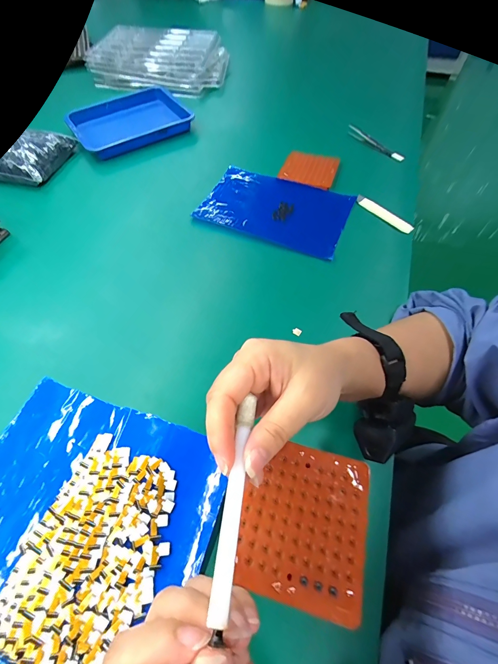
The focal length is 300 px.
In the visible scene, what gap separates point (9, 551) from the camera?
251 millimetres

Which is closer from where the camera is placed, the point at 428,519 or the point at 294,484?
the point at 294,484

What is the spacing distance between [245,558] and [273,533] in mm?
22

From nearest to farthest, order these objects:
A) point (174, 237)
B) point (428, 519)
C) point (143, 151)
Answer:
point (428, 519) → point (174, 237) → point (143, 151)

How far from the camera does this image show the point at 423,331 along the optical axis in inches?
11.14

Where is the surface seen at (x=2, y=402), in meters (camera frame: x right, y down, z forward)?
(-0.257, 0.073, 0.313)

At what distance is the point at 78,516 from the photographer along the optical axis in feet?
0.858

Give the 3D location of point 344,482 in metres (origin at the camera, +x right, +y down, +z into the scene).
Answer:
(0.065, 0.103, 0.206)

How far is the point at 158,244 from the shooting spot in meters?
0.462

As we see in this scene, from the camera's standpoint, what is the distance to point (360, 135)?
0.568 metres

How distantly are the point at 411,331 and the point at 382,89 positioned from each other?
349 millimetres

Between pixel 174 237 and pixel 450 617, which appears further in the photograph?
pixel 174 237

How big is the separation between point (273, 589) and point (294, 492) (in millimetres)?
53

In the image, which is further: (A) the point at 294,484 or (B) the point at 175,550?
(B) the point at 175,550

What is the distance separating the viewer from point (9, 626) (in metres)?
0.225

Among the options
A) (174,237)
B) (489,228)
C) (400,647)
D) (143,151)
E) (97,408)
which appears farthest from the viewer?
(489,228)

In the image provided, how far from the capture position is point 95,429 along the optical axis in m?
0.300

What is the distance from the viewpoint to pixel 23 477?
281mm

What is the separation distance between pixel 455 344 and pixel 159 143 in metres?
0.613

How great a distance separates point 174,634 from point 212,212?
0.469 meters

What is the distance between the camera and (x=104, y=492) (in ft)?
0.888

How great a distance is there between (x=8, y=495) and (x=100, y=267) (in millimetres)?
294

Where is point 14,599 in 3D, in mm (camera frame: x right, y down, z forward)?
(-183, 208, 234)
